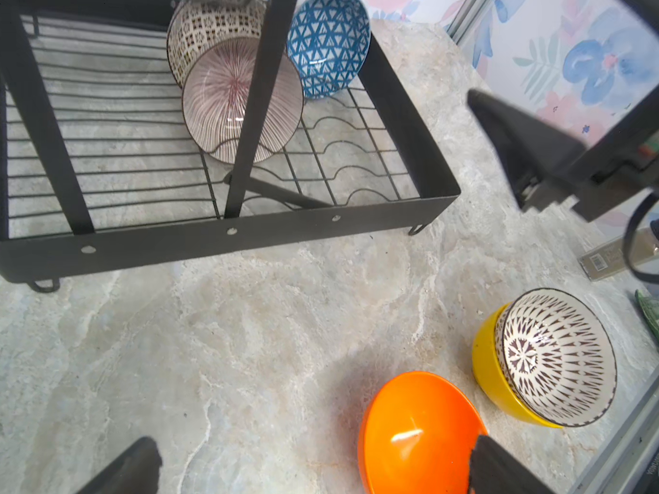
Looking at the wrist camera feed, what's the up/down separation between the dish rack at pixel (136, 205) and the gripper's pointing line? up: 4 mm
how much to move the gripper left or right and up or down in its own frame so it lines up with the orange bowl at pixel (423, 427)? right: 95 mm, then down: 150 mm
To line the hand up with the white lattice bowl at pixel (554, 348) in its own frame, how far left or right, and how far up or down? right: 251 mm, then down: 131 mm
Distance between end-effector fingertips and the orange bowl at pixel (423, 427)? approx. 218 mm
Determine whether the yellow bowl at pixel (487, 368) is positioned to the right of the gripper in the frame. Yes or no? yes
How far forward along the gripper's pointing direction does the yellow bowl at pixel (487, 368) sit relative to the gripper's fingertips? approx. 169 mm
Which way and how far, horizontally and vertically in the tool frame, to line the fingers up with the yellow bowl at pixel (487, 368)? right: 165 mm, then down: 127 mm
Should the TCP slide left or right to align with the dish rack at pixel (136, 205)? left
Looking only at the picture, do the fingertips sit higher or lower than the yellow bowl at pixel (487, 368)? lower
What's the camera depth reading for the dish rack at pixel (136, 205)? approx. 296 mm
